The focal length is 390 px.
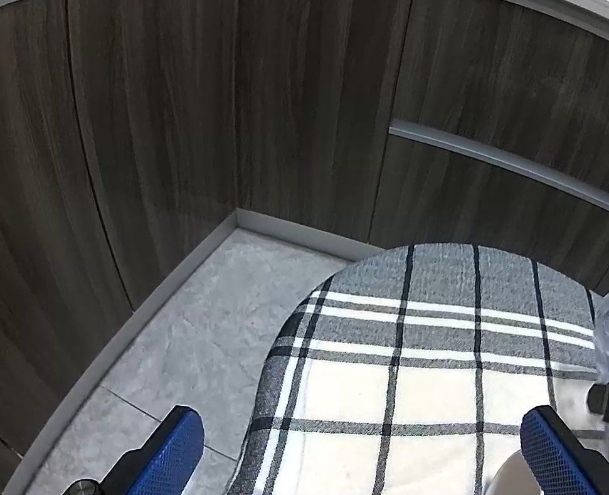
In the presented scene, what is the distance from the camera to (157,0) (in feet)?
1.80

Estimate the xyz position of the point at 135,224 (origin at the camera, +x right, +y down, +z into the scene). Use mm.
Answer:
(-341, -53, 724)

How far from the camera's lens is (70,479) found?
563mm

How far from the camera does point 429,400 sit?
22.4cm

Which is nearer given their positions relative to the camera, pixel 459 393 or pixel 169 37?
pixel 459 393

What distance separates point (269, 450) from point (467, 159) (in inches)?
28.56

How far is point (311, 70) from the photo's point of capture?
789 mm

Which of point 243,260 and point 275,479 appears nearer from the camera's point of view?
point 275,479

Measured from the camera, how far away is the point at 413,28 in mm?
648

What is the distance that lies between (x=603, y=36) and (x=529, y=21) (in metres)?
0.15

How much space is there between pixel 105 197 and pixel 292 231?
55.9 centimetres

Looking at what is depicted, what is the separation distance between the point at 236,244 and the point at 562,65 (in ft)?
3.10

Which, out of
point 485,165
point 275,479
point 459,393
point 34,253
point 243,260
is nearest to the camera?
point 275,479

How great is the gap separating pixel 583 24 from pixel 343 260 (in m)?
0.85

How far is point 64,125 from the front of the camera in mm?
487

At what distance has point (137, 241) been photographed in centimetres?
74.4

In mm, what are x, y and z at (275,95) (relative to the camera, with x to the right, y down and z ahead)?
(-76, -357, 859)

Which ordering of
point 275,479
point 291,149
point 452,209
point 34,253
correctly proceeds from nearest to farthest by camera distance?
point 275,479, point 34,253, point 452,209, point 291,149

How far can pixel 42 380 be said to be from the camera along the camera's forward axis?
1.797ft

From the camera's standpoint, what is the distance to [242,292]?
979mm

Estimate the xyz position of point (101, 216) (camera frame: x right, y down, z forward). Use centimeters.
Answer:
(-36.9, -6.6, 62.9)

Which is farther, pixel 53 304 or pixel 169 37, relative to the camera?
pixel 169 37

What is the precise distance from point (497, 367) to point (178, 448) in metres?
0.23
